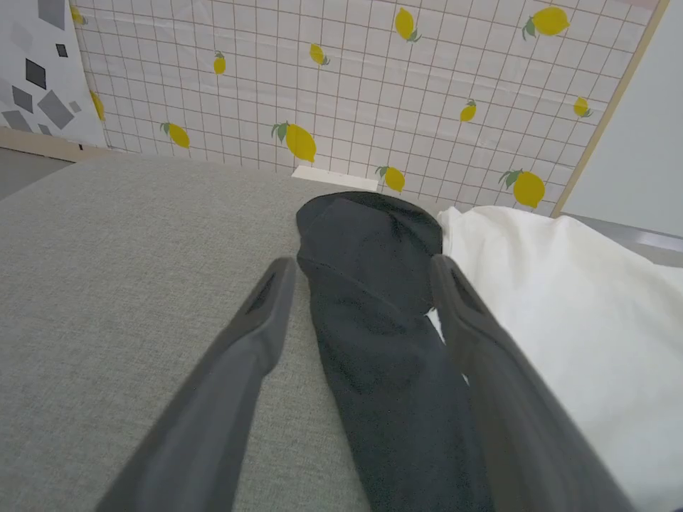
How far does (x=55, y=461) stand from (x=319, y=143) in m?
0.85

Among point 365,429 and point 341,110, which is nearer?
point 365,429

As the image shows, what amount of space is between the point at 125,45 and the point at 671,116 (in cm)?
143.2

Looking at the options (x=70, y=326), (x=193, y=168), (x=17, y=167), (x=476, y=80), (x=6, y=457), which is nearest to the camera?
(x=6, y=457)

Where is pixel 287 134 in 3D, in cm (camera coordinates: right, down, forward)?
(-14.2, -32.1, 91.4)

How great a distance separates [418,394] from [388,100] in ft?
2.52

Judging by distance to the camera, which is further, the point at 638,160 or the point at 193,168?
the point at 638,160

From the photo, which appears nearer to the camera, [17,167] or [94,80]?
[94,80]

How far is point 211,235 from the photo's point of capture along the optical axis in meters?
0.30

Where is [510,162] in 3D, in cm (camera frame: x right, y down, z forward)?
(41.7, -23.3, 84.8)

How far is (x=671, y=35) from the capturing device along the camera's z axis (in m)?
0.77

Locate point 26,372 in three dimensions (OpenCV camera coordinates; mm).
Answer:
(-169, 63, 186)

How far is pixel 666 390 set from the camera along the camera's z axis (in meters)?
0.22

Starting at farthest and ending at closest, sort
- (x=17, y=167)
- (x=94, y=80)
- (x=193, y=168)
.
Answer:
(x=17, y=167) > (x=94, y=80) > (x=193, y=168)

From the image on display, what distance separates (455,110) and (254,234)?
683 mm

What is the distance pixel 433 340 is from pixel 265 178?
0.27m

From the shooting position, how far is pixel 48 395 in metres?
0.18

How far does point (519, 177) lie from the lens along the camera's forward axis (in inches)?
34.09

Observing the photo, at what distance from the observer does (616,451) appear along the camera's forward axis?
7.15 inches

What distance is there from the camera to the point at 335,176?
0.93m

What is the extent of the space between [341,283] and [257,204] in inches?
5.93

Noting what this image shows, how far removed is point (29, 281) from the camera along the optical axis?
23.9 centimetres

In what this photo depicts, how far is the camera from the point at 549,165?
2.737 ft
